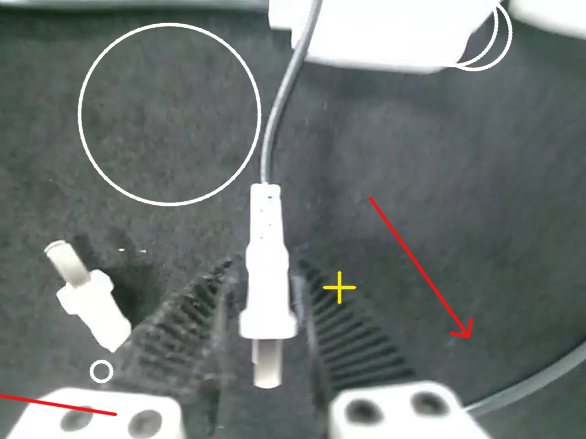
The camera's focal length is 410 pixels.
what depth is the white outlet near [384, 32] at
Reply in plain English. It's roughly 120 mm from the lens.
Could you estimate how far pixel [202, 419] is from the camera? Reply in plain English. It's roughly 80 mm from the lens.
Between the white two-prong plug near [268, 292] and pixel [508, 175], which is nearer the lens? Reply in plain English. Pretty sure it's the white two-prong plug near [268, 292].
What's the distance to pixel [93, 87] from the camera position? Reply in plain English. Close to 133 mm.
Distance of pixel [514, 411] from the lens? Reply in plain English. Maybe 162 mm.
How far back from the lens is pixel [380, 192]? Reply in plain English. Depth: 143 mm.
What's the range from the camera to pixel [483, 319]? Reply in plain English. Roughly 154 mm.
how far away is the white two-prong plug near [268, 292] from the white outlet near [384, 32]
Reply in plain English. My estimate is 81 mm.
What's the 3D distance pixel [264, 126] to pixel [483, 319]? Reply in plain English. Close to 106 mm.
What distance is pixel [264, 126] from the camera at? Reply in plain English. Depth: 137 mm.
